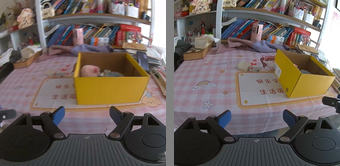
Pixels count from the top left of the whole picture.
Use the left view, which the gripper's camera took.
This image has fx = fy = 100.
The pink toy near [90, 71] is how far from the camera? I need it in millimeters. About 378 mm from the camera.
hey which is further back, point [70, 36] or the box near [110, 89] point [70, 36]
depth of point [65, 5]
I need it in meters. Close to 0.582 m.
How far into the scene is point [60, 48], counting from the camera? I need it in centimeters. 67.9 cm from the camera.
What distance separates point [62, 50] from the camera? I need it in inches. Around 26.9 in.
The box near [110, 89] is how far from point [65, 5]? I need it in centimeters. That's roughly 76.1 cm.
